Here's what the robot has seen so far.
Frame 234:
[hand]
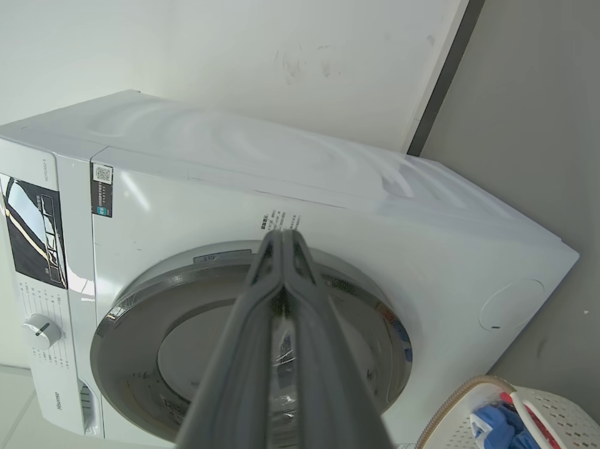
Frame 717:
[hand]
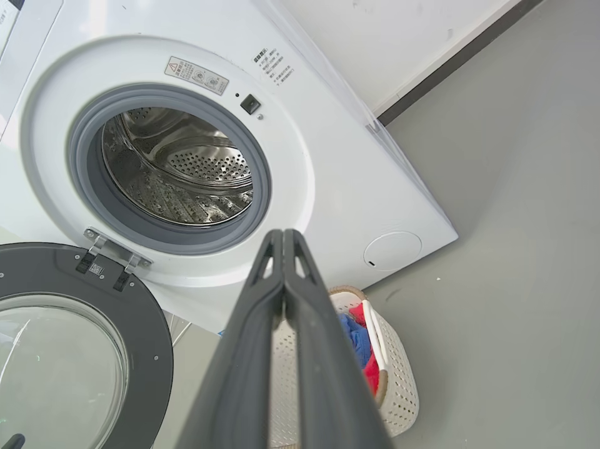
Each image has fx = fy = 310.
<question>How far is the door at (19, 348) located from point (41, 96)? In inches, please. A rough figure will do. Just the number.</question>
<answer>15</answer>
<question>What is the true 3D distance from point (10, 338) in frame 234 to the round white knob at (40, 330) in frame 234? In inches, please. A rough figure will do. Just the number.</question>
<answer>41</answer>
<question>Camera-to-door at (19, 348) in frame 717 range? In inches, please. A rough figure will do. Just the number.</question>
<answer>18</answer>
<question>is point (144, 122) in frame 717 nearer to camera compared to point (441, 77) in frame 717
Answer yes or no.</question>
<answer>yes</answer>
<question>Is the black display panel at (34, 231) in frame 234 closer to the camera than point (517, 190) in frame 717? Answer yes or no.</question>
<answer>yes</answer>
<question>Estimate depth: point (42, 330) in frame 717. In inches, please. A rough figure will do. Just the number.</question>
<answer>18</answer>
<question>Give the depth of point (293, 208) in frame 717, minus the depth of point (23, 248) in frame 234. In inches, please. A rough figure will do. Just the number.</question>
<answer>7</answer>
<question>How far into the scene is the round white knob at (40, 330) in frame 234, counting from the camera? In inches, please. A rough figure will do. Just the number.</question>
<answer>17</answer>
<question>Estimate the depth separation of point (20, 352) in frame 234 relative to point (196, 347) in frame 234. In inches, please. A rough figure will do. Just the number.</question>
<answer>25</answer>
